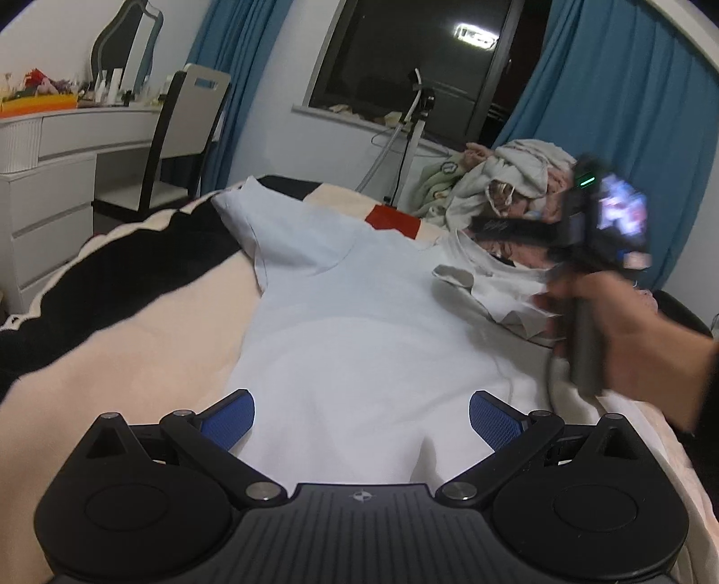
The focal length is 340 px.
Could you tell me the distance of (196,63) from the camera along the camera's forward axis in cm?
126.7

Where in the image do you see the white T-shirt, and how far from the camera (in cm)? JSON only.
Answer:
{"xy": [360, 324], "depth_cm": 28.2}

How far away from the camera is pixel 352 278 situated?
34.4 cm

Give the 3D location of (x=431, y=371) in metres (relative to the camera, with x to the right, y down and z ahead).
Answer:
(0.054, 0.047, 0.262)

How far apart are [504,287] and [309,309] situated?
324 mm

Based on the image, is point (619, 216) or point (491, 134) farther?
point (491, 134)

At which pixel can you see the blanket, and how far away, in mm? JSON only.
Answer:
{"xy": [135, 324], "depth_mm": 182}

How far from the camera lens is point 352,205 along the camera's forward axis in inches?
22.05

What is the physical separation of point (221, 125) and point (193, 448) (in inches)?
71.44

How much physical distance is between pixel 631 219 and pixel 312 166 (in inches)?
65.82

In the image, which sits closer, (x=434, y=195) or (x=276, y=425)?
(x=276, y=425)

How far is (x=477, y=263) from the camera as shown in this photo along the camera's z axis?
0.51m

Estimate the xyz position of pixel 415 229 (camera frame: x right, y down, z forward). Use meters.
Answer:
(0.091, -0.149, 0.577)

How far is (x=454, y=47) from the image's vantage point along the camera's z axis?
4.352 ft

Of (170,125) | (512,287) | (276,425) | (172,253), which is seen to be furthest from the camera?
(170,125)

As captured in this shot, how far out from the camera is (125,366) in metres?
0.15

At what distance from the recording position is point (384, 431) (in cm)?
19.3

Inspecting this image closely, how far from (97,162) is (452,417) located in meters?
1.33

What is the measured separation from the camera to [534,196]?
3.518 ft
